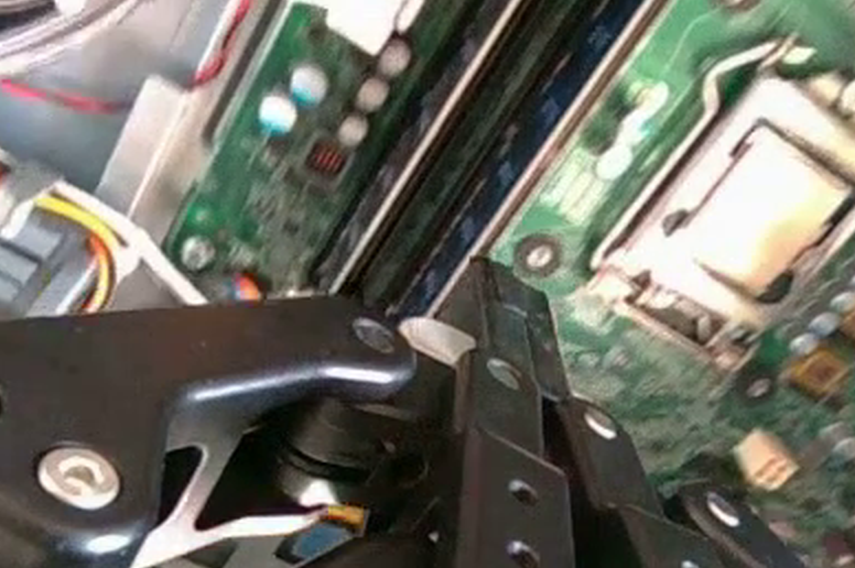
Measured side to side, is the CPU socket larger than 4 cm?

Yes

